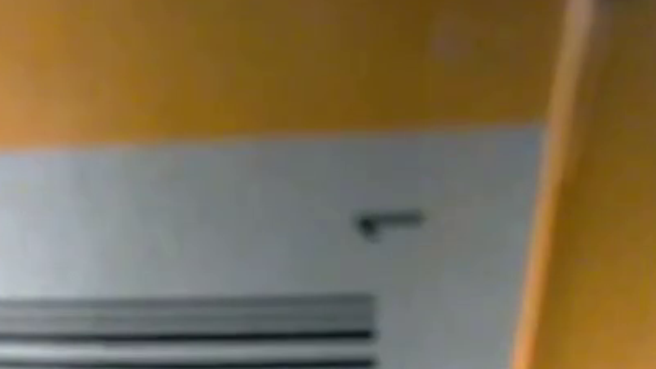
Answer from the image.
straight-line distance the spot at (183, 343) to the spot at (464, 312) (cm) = 2.0
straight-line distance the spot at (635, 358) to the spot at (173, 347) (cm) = 3.3
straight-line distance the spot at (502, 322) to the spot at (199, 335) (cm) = 2.1
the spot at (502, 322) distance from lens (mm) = 37
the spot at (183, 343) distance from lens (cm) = 3.7
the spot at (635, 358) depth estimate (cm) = 3.9
